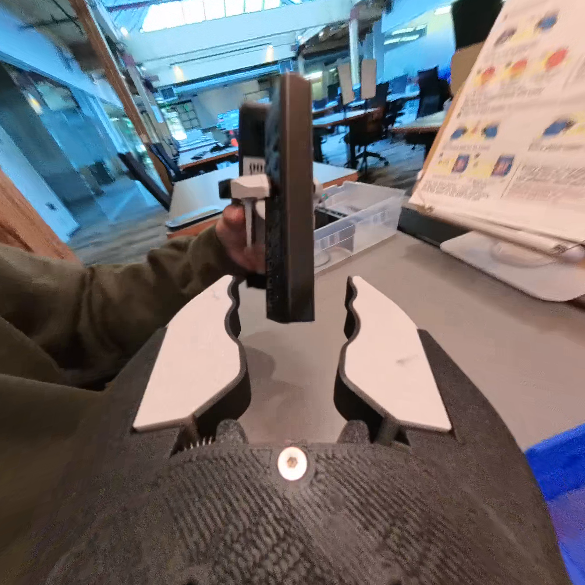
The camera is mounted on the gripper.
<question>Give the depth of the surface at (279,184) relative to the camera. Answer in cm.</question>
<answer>15.8 centimetres.</answer>
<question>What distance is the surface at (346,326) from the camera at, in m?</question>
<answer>0.107 metres.</answer>
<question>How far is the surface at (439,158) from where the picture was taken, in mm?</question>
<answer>435 millimetres.</answer>
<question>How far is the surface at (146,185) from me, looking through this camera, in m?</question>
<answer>1.154 metres.</answer>
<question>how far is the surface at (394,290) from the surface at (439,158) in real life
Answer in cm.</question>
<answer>24.6 centimetres.</answer>
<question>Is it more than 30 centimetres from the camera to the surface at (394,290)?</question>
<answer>Yes.</answer>
